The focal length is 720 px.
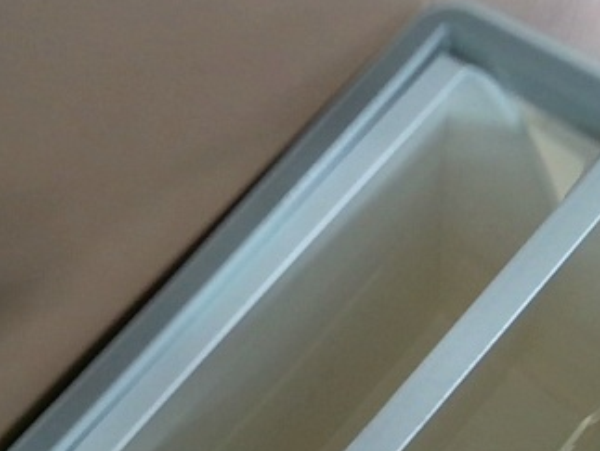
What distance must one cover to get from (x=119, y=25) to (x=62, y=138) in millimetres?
30

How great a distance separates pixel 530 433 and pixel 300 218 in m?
0.341

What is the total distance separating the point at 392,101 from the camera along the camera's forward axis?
0.252 metres

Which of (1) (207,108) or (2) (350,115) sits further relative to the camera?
(2) (350,115)

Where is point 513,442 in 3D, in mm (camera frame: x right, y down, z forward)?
(144, 149, 511)

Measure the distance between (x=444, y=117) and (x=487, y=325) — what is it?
79 mm

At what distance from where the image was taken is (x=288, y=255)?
238 mm

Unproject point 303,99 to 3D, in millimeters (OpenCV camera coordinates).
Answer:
(1, -42, 241)

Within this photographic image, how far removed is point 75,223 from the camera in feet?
0.614

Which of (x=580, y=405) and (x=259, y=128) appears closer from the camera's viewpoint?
(x=259, y=128)

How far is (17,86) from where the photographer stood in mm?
144

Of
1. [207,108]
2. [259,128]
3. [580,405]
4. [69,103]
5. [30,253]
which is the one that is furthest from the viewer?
[580,405]

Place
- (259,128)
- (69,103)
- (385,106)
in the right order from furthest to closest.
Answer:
(385,106)
(259,128)
(69,103)

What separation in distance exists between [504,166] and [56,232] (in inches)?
6.87

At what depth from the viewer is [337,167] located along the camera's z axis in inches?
9.72

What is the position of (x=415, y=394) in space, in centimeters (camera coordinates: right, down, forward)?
(3.3, 4.9, 21.5)

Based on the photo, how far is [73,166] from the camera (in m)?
0.173

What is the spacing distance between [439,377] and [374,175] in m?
0.070

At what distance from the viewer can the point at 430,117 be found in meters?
0.254

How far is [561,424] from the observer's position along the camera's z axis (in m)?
0.510

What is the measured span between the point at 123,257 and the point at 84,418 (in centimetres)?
5.4

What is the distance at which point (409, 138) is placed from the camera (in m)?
0.252

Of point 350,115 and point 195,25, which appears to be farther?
point 350,115
